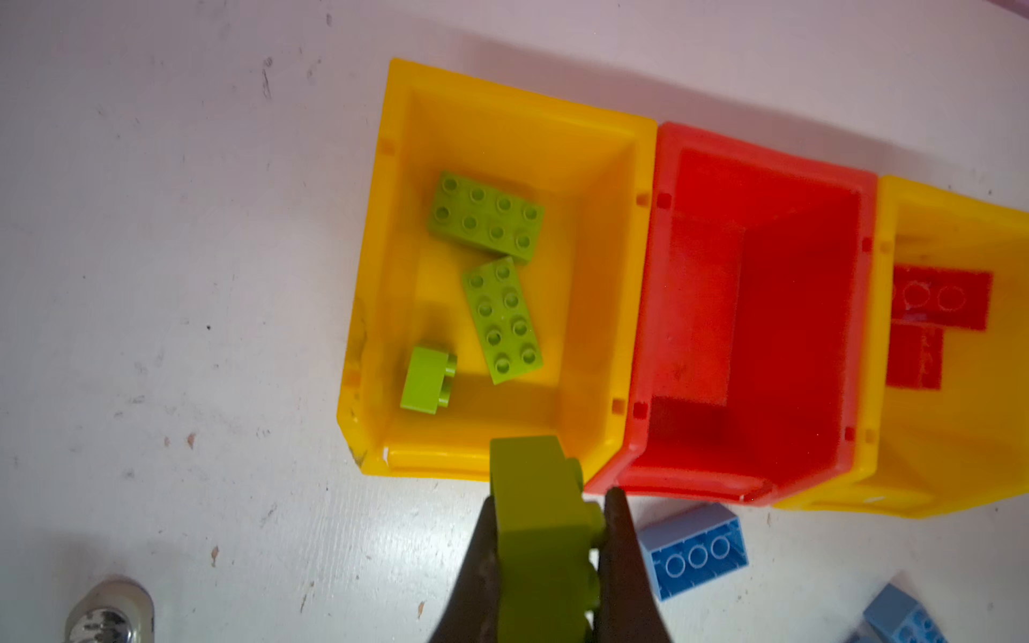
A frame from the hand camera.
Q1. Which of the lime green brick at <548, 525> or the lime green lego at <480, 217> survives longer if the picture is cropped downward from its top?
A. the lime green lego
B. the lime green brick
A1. B.

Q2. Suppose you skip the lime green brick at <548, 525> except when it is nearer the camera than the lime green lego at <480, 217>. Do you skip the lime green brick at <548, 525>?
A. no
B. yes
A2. A.

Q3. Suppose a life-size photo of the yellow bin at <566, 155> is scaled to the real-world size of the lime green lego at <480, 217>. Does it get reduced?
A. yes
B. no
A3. A.

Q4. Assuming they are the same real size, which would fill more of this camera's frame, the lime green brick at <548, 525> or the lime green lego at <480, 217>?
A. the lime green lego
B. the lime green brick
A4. B.

